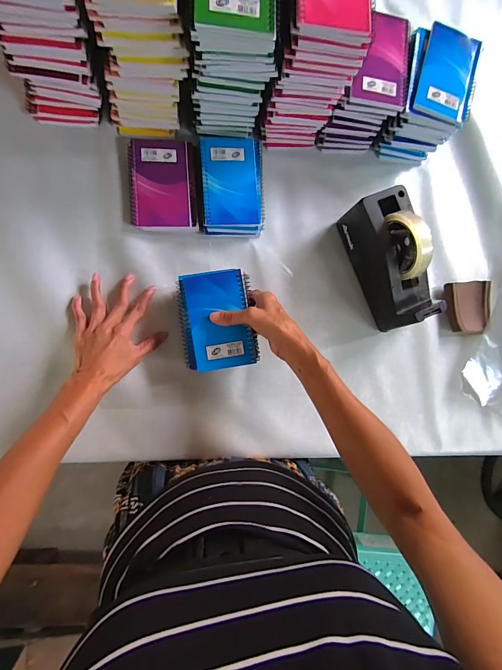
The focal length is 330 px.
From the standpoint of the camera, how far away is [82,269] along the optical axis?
0.49 meters

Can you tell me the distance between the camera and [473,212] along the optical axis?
60.6 centimetres

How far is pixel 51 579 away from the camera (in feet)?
3.82

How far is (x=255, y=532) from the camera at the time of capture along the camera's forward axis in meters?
0.34

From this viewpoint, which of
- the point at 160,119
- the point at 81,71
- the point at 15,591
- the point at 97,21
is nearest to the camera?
the point at 97,21

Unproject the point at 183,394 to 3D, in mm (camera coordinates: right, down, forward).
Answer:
(-104, 92, 510)

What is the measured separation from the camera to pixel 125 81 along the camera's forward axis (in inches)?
16.81

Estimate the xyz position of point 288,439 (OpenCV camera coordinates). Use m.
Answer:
(0.060, 0.170, 0.538)

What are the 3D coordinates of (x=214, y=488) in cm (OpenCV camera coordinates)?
(-4.1, 17.4, 37.7)

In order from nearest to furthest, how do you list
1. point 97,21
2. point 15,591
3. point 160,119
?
point 97,21, point 160,119, point 15,591

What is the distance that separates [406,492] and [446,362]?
327 mm

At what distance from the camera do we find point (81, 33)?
0.37 metres

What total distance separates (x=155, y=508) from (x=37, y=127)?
0.56 meters

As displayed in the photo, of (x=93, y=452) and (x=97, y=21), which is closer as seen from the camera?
(x=97, y=21)

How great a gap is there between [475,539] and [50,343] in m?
1.72

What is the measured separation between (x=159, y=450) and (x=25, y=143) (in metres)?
0.49

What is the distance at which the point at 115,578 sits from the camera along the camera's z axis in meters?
0.34

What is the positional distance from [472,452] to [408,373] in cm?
18.0

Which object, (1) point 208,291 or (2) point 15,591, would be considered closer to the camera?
(1) point 208,291

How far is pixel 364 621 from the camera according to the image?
202 mm

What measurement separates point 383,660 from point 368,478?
19.6 centimetres

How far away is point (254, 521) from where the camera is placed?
35.1 cm

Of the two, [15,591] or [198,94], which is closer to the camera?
[198,94]
